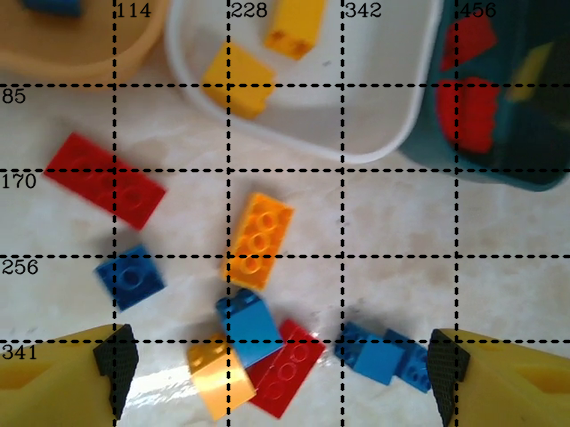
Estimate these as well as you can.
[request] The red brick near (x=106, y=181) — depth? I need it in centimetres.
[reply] 21.5 cm.
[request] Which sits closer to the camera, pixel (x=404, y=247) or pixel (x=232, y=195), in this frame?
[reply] Pretty sure it's pixel (x=232, y=195).
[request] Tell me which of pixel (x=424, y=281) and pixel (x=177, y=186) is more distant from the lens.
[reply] Pixel (x=424, y=281), I'd say.
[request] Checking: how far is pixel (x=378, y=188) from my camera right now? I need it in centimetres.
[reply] 30.5 cm from the camera.
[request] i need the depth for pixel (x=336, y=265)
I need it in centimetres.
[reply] 29.3 cm.
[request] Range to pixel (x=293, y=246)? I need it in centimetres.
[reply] Its depth is about 27.9 cm.
